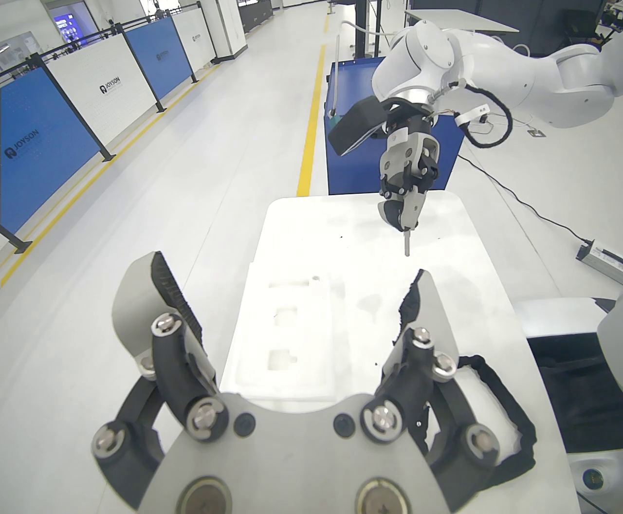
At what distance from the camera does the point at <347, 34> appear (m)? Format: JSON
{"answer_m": 4.50}
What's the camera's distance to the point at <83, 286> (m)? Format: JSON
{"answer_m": 1.50}
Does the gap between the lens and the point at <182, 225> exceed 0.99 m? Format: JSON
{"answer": true}
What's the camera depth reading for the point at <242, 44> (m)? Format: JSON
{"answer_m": 5.06}
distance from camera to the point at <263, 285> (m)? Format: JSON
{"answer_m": 0.56}
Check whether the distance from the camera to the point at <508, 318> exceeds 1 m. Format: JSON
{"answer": false}
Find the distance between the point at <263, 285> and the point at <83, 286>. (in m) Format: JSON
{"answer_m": 1.67}
